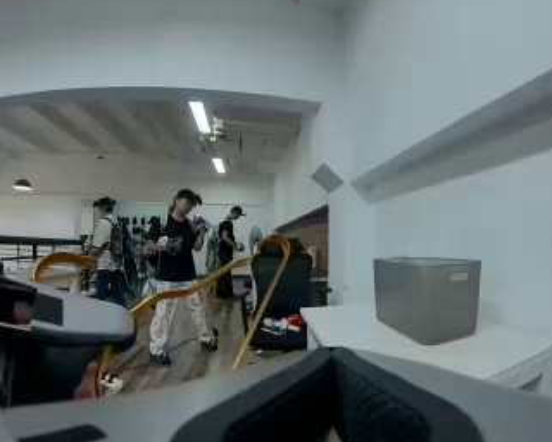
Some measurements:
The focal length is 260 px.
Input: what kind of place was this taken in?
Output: It's an indoor workspace with white walls and a wood-look floor, with a few people standing around.
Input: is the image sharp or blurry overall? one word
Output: Blurry
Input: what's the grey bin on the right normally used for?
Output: storing things
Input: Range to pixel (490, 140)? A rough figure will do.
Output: 73 centimeters
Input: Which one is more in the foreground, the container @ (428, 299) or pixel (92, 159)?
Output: the container @ (428, 299)
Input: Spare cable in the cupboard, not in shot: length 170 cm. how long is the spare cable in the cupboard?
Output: The spare cable is 170 cm long.
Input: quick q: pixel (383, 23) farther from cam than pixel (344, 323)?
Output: yes
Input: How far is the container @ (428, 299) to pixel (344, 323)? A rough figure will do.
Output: 36 centimeters
